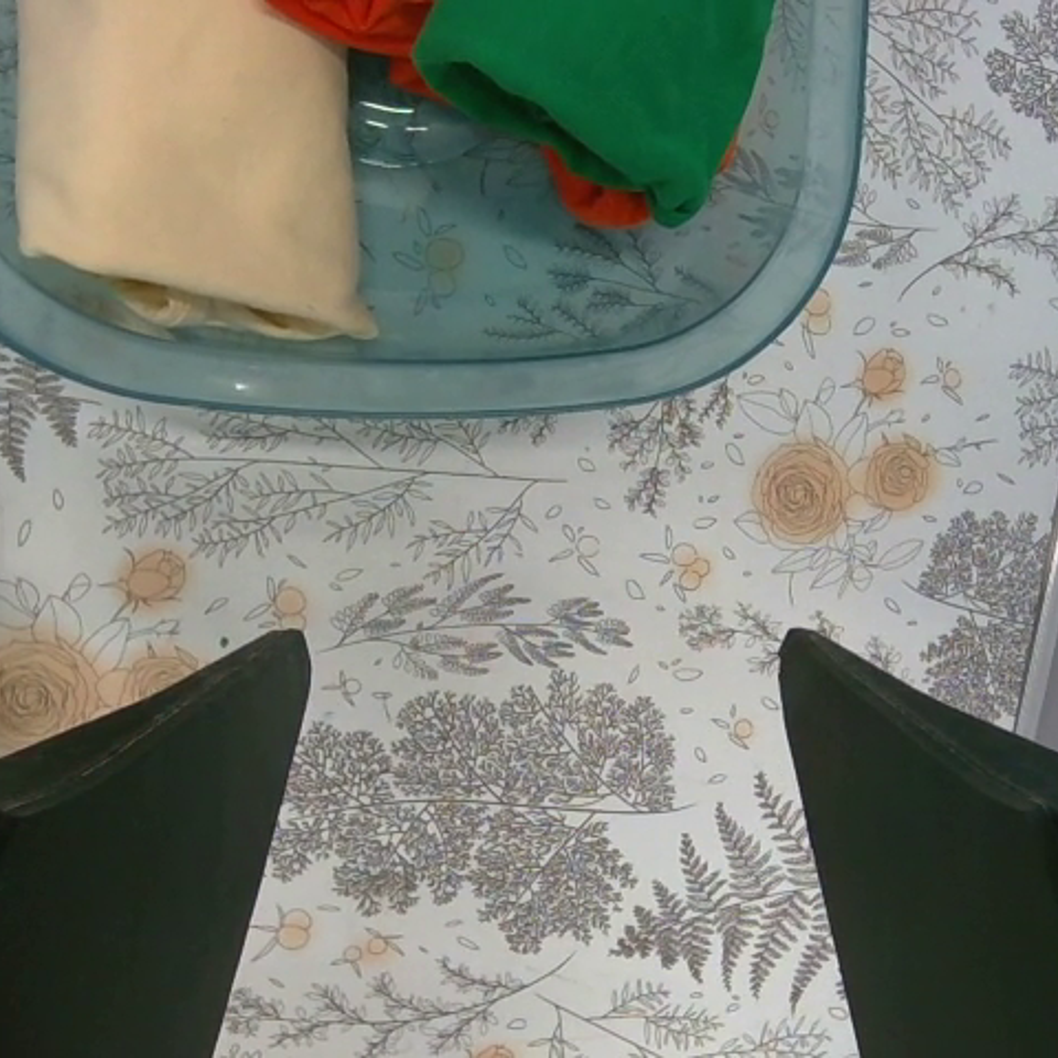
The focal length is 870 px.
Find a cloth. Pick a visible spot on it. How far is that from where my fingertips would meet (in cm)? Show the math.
Where the fingertips would meet: at (541, 650), depth ~ 14.9 cm
Cloth: at (184, 170), depth ~ 22.4 cm
Forward = object depth - fingertip depth = 22.4 - 14.9 = 7.5 cm
Right of the fingertips ~ -9.4 cm
Down from the fingertips ~ -11.5 cm
Distance = sqrt(forward**2 + right**2 + down**2) = sqrt(7.5**2 + (-9.4)**2 + (-11.5)**2) = 16.6 cm
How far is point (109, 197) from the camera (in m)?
0.22
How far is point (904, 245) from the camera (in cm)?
32.8
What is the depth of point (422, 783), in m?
0.31
